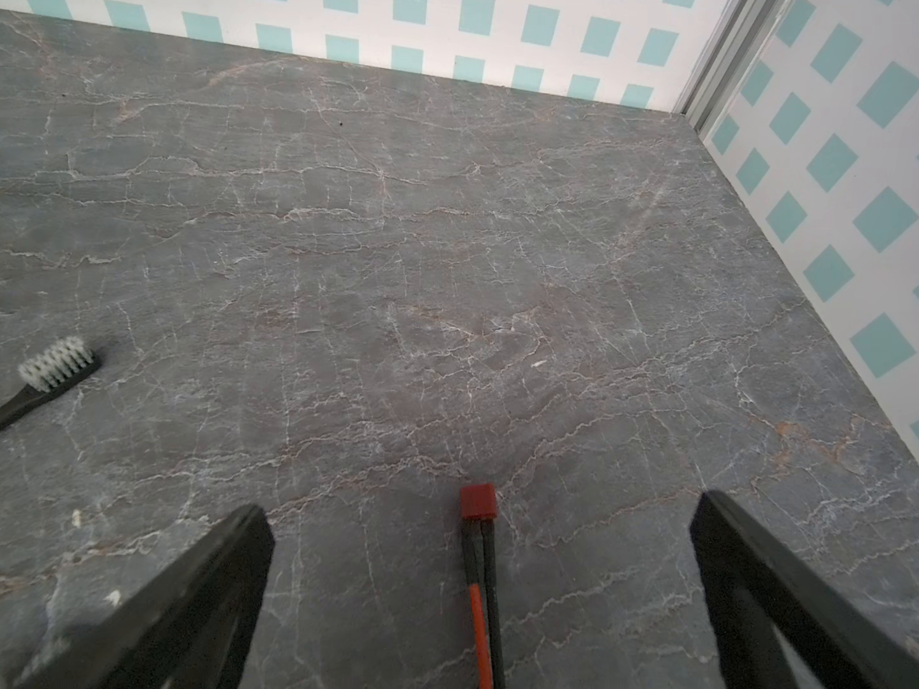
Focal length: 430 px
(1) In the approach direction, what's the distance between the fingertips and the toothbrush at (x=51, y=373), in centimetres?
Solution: Still 7.1 centimeters.
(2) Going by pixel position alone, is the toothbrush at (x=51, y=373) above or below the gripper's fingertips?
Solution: In the image, the toothbrush at (x=51, y=373) is above the gripper's fingertips.
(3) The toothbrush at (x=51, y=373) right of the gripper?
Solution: No
